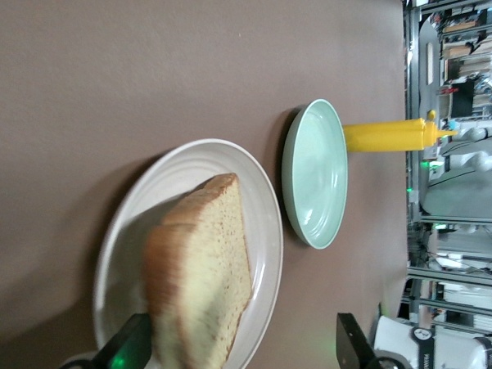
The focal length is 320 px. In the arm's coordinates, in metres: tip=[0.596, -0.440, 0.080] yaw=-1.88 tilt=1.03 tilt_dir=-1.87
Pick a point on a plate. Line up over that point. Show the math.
Plate: pixel (315, 153)
Where the gripper would land: (207, 309)
Gap right in the image ~ 0.301 m
Gap up in the image ~ 0.102 m
Image right, in the arm's axes = (cos(yaw), sin(yaw)) = (cos(-1.88), sin(-1.88)) = (-0.304, -0.953)
Image up, in the arm's axes = (-sin(yaw), cos(yaw)) = (0.953, -0.304)
Move = gap right * image right + gap up * image up = 0.301 * (-0.304, -0.953) + 0.102 * (0.953, -0.304) = (0.006, -0.318) m
New position = tip + move = (0.596, -0.440) + (0.006, -0.318) = (0.602, -0.758) m
Distance to move = sqrt(0.006**2 + (-0.318)**2) = 0.318 m
Already lined up (within 0.02 m)? 0.318 >= 0.02, so no
